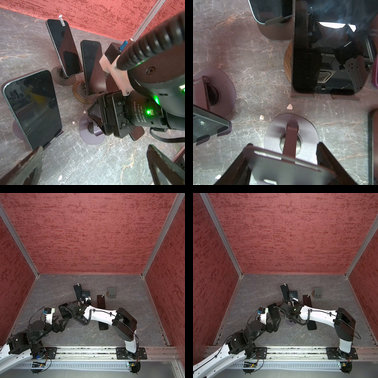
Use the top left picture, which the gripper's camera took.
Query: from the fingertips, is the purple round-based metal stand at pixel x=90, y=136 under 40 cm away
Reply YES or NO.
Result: YES.
